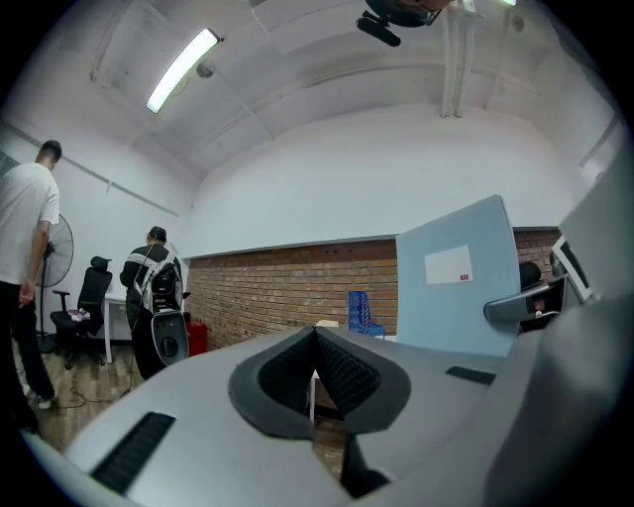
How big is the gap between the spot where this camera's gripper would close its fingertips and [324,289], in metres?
1.079

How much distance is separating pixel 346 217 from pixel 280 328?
1.077 m

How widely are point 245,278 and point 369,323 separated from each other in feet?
4.197

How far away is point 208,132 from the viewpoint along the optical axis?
5.245 ft

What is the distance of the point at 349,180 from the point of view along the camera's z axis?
1.162 meters

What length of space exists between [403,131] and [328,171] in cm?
88.4

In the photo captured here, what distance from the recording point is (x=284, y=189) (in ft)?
4.614

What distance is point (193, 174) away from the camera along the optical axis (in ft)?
7.475

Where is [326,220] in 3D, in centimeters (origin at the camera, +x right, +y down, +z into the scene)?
(7.9, -26.1, 114.7)

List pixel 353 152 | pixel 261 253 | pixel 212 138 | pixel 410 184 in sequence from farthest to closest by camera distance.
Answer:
pixel 212 138 > pixel 261 253 > pixel 353 152 > pixel 410 184

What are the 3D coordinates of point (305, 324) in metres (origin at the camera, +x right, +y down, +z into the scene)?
(-0.086, 0.574, 1.142)

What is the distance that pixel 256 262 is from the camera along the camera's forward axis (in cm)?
149.2

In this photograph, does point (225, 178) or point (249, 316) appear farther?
point (225, 178)

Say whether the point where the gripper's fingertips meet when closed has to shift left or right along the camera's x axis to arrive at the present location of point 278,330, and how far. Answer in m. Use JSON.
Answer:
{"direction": "left", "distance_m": 0.336}

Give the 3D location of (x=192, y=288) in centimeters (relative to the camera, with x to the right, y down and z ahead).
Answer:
(-189.1, 53.8, 187.9)

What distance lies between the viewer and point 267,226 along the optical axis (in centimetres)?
136.3

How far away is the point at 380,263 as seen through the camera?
1.054 metres

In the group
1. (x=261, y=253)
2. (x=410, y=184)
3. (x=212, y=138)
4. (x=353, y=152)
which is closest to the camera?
(x=410, y=184)

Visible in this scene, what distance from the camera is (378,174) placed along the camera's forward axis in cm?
107.7

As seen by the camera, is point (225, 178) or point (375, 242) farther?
point (225, 178)

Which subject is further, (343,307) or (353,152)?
(353,152)

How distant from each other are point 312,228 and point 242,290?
1.011 m

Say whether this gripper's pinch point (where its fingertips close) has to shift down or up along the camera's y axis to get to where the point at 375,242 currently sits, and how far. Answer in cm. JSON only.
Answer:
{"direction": "up", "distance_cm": 14.2}

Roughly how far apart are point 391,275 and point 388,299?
0.563 ft

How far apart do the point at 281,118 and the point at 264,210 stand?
53.02 inches

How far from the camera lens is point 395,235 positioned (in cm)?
95.3

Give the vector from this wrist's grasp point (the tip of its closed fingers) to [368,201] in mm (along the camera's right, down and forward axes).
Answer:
(381, -446, 947)
